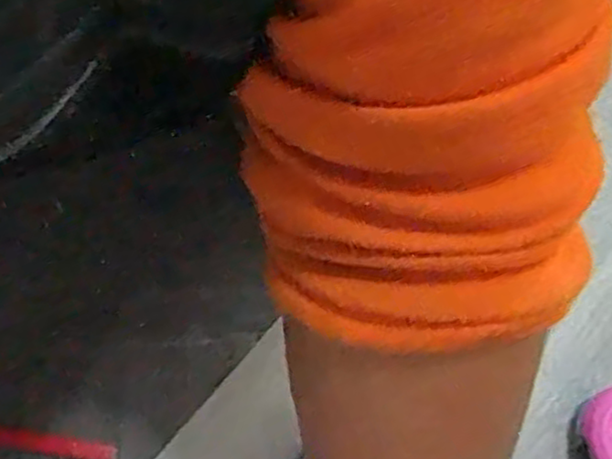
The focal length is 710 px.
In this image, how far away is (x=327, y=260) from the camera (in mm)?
202

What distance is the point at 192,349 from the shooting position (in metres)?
0.498

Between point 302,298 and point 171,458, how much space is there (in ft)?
0.997

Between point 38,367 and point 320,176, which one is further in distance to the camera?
point 38,367

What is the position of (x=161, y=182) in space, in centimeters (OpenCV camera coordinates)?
(-10.5, -3.5, 51.4)

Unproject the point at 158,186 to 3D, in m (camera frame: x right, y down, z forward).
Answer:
(-0.107, -0.032, 0.514)

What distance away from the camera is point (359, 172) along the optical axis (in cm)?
17.9

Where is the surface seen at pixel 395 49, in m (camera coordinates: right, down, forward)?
(0.019, -0.040, 0.154)

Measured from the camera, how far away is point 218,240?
51.0cm

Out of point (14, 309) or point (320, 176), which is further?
point (14, 309)

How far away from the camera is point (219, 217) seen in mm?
511

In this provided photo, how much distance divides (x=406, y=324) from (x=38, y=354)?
0.368 meters

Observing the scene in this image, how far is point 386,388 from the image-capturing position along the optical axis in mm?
217

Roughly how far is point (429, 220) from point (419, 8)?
0.058m

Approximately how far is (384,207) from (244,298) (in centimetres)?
33.1

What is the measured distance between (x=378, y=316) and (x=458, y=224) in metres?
0.037

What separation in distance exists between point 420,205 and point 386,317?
36 mm

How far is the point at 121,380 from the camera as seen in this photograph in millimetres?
489

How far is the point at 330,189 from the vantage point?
186 mm

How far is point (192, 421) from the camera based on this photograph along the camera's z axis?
0.485 m
